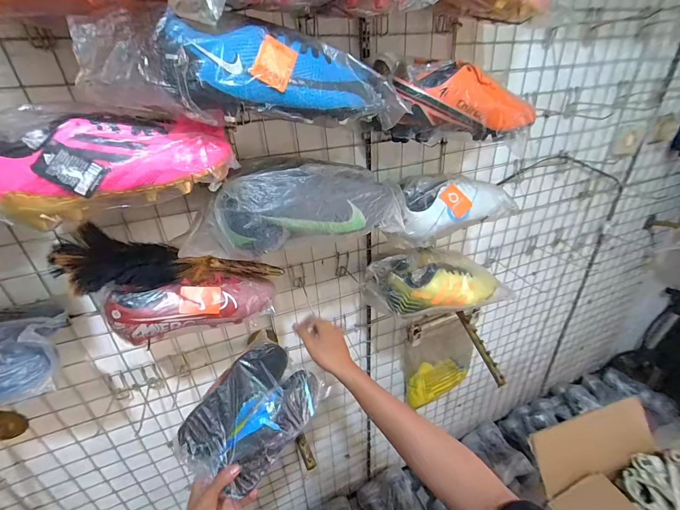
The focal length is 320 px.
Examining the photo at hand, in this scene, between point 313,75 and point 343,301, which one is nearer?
point 313,75

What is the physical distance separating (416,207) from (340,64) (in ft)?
0.880

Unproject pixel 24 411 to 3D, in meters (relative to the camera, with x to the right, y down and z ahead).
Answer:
(-0.613, 0.304, 0.617)

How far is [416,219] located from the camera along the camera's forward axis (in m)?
0.562

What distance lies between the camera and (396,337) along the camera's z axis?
0.954 m

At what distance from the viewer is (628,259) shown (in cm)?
121.7

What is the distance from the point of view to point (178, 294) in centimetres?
47.1

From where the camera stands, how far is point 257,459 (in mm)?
451

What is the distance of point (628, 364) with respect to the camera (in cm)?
155.2

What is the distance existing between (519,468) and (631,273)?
90.0 cm

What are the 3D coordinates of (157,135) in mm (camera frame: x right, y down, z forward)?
(-211, -138, 367)

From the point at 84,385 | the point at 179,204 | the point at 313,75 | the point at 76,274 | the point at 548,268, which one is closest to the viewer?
the point at 313,75

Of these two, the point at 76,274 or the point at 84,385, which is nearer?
the point at 76,274

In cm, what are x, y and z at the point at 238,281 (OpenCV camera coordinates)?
(-17.0, 4.4, 53.2)

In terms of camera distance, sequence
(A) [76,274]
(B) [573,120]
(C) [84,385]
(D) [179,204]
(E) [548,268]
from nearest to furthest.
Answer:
1. (A) [76,274]
2. (D) [179,204]
3. (C) [84,385]
4. (B) [573,120]
5. (E) [548,268]

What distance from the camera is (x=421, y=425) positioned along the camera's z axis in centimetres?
41.5

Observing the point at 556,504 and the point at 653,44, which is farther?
the point at 653,44

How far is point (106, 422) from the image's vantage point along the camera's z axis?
698 millimetres

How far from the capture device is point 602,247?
1128 millimetres

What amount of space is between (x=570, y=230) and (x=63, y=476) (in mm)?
1525

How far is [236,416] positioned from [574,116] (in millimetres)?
1018

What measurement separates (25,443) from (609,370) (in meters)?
2.094

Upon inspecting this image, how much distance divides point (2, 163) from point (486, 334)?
1248 millimetres
